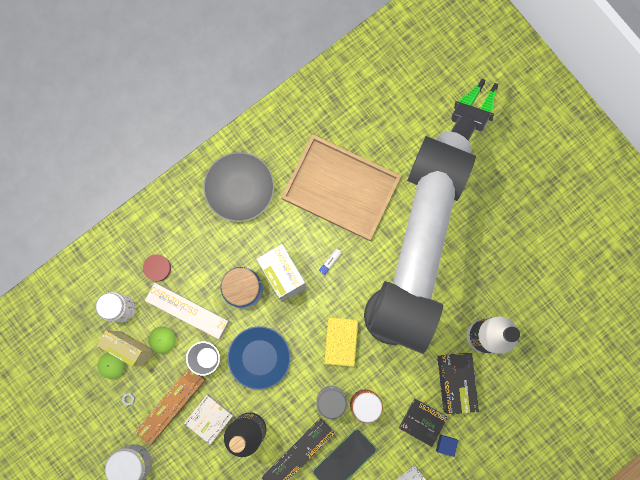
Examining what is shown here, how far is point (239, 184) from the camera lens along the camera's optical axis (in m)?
2.016

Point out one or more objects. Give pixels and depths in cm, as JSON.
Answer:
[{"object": "sponge", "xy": [341, 342], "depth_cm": 193.7}, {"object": "phone", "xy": [345, 458], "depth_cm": 193.7}]

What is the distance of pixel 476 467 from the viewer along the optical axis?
76.49 inches

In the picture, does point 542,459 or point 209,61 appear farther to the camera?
point 209,61

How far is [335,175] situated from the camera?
202.0 centimetres

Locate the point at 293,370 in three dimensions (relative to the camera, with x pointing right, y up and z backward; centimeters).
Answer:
(-6.0, -29.7, -196.9)

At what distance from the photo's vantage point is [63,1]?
2.809m

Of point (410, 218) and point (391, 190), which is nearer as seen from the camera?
point (410, 218)

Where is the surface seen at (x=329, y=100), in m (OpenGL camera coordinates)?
(0.022, 0.329, -2.044)

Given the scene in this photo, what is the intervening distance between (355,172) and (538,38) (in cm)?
54.5

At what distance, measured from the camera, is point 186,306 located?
194.6 cm

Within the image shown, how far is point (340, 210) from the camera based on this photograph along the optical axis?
2.010 metres

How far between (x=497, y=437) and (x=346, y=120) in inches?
31.71

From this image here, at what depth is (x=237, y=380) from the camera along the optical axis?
6.373ft

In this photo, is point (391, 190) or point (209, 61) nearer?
point (391, 190)

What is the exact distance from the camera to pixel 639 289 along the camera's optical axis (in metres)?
1.991

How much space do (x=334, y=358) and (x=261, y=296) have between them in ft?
0.720

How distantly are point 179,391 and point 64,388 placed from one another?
26.9 cm
